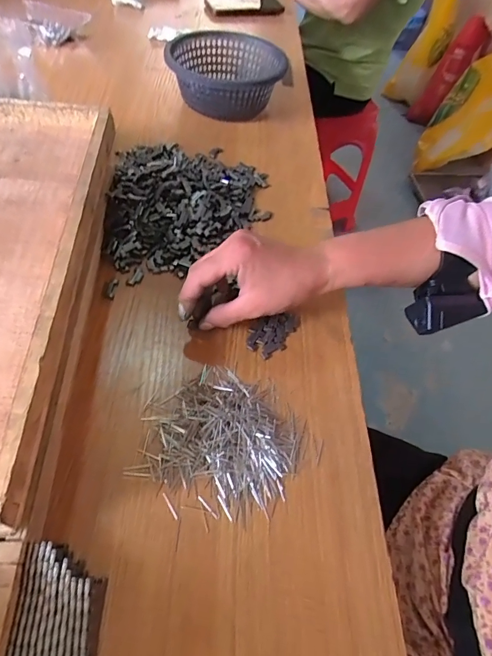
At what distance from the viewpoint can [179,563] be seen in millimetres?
262

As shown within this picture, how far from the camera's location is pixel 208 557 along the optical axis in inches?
10.48

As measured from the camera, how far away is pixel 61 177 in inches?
14.91

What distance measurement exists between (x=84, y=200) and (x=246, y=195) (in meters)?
0.210

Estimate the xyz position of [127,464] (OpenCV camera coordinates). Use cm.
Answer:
(-8.7, 10.0, 29.7)

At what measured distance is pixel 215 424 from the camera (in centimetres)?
30.9

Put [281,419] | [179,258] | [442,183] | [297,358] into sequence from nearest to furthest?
[281,419]
[297,358]
[179,258]
[442,183]

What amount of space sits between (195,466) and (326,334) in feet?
0.576

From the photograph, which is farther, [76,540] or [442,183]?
[442,183]

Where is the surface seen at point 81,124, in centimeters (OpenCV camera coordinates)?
(-17.3, -21.4, 42.6)

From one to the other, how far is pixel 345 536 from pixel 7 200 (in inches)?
15.17

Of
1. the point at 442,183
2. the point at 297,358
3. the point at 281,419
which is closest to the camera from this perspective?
the point at 281,419

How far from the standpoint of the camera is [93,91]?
0.765m

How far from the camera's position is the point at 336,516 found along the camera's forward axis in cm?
29.0

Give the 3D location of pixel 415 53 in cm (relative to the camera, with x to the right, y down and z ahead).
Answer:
(76.5, -124.2, 183.0)

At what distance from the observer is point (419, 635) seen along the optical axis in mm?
295

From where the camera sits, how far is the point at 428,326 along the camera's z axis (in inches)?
13.76

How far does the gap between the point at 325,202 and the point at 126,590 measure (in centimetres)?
44.2

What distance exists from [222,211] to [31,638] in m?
0.385

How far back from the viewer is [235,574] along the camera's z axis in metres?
0.263

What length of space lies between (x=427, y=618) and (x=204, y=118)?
634 millimetres

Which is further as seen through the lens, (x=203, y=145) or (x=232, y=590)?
(x=203, y=145)

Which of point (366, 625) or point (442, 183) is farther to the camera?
point (442, 183)
